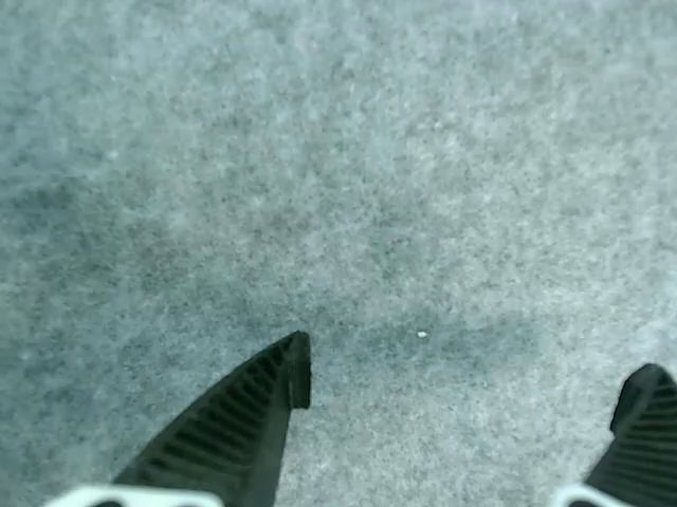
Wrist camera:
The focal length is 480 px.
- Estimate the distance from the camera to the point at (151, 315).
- 12.6 cm
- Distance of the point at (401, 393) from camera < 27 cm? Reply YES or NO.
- YES
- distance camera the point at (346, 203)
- 12.3 cm
